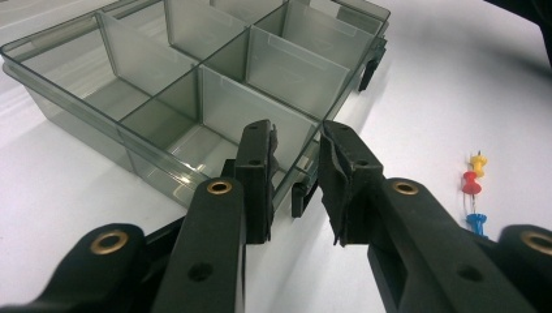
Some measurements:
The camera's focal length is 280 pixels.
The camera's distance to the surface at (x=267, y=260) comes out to 4.9 inches.
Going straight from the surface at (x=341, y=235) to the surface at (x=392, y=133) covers 5.0 inches.
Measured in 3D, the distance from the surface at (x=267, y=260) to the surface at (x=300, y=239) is 0.7 inches.
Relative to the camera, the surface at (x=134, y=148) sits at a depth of 4.2 inches.
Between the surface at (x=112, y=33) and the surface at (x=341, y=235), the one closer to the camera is the surface at (x=341, y=235).
